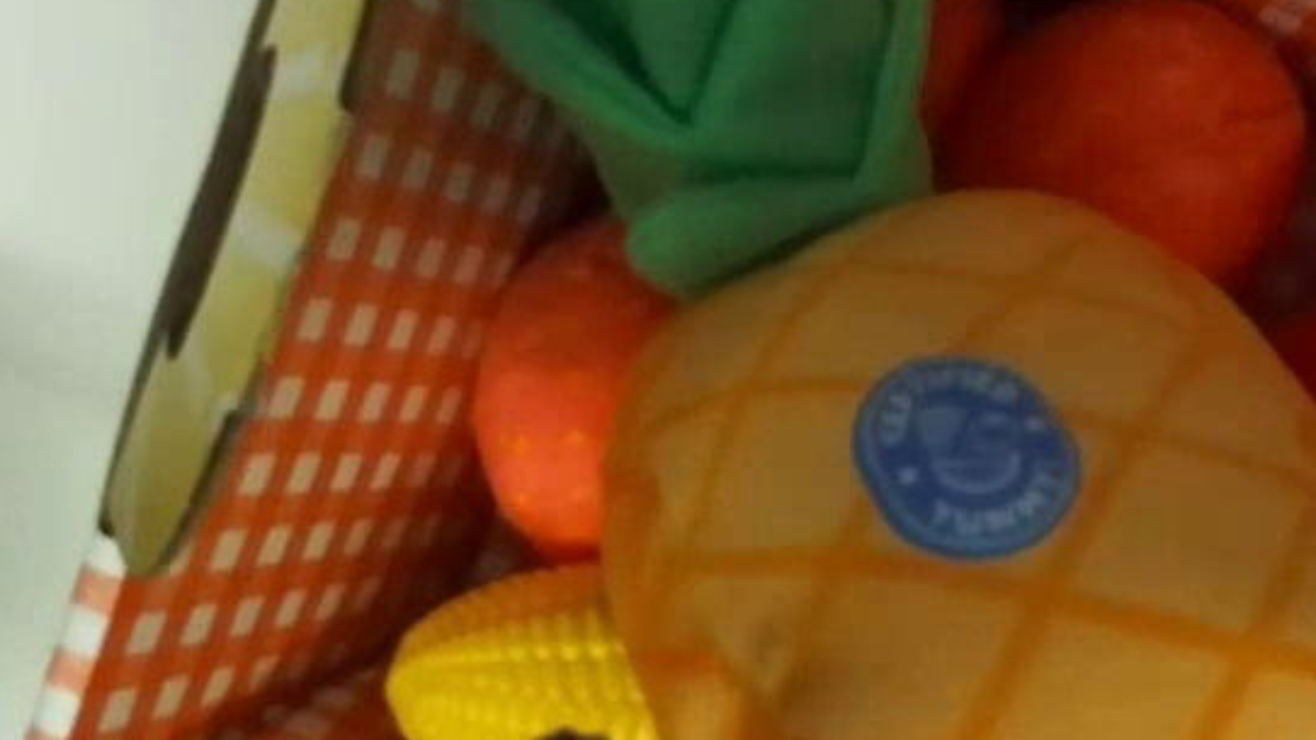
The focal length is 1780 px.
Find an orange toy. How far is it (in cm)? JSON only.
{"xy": [1137, 112], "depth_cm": 22.8}
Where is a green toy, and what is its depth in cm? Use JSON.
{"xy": [695, 3], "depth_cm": 19.5}
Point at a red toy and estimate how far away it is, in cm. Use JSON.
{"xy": [576, 314], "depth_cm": 24.1}
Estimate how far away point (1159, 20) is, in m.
0.232
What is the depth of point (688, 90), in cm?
19.9
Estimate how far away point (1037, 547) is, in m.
0.165
